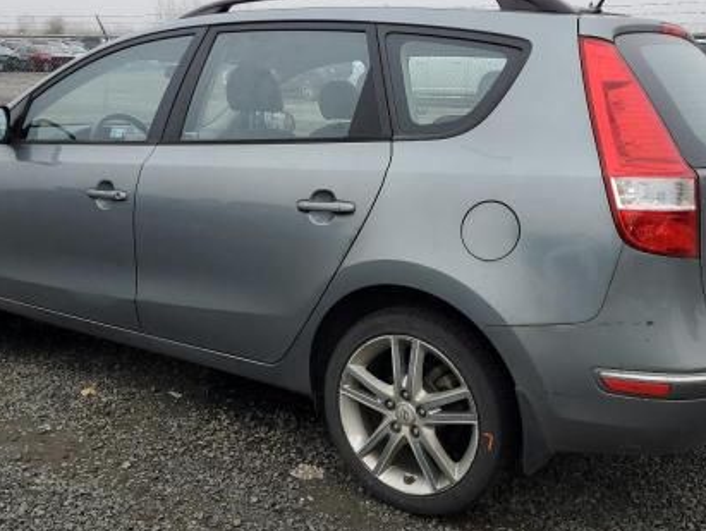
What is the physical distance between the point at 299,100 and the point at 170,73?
665 mm

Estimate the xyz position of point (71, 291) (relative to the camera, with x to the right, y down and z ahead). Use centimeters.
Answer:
(-117, 11, 374)

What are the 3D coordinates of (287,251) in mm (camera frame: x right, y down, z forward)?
(-219, -46, 3026)

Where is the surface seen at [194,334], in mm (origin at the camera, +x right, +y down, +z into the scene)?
(-591, 256, 3378)

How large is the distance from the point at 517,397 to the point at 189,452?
4.24 feet

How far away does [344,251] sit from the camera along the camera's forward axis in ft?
9.47

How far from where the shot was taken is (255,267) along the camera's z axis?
10.3 feet

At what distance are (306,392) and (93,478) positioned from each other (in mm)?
785

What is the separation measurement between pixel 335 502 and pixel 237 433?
619 millimetres

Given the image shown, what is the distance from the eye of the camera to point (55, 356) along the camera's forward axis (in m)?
4.26

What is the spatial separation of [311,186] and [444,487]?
3.43 ft

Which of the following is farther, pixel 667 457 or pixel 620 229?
pixel 667 457

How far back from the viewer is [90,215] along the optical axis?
11.8 feet

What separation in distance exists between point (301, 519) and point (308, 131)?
4.23 feet

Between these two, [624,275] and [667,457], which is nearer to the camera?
[624,275]

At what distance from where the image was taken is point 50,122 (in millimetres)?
3941

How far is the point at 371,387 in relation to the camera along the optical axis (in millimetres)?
2948

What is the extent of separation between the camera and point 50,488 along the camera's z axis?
301 cm

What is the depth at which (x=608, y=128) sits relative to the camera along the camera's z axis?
256cm

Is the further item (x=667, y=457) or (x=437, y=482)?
(x=667, y=457)

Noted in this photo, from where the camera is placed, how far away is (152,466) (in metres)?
3.21
